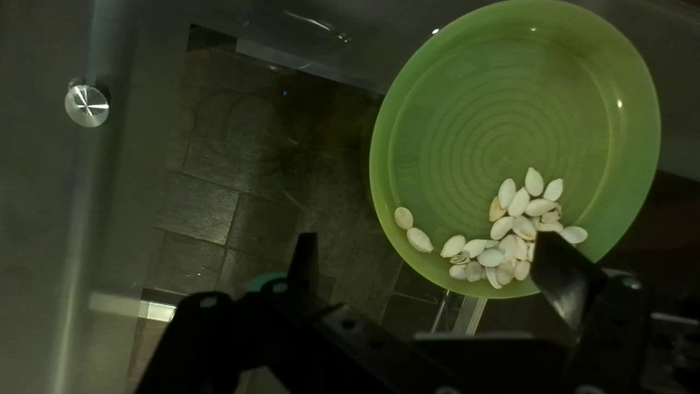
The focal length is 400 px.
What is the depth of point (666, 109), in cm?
27.6
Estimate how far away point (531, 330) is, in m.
0.316
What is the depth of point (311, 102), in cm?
25.7
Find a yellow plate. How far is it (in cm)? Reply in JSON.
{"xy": [514, 104], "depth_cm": 26.0}
